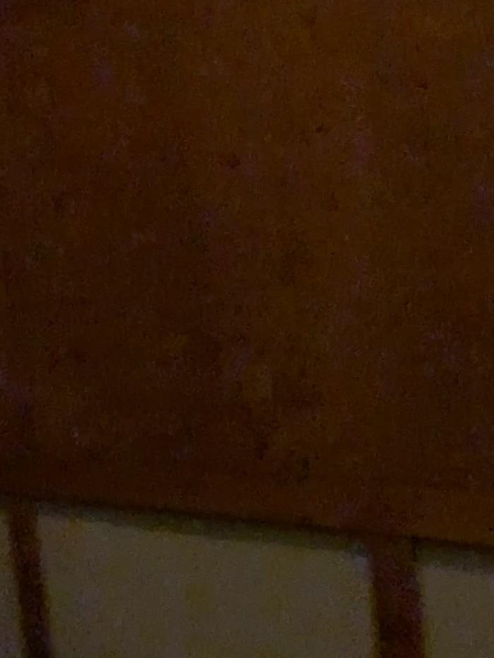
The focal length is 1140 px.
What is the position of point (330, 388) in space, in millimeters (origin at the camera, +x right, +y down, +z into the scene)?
(171, 120, 2310)

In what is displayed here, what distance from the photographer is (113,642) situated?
294 cm

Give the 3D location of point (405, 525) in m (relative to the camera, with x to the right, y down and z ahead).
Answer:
(0.31, 0.39, 2.23)

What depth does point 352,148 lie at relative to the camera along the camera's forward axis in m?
2.21

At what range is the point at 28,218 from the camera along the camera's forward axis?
2.93 m

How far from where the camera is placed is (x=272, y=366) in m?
2.41

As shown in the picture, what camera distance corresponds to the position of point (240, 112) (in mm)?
2396

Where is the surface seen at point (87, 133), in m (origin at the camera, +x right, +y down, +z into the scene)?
(-0.38, -0.46, 2.74)

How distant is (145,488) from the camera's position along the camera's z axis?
2759mm

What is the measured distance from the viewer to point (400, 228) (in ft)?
7.05

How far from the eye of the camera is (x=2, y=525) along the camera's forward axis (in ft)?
10.6

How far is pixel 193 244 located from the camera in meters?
2.54
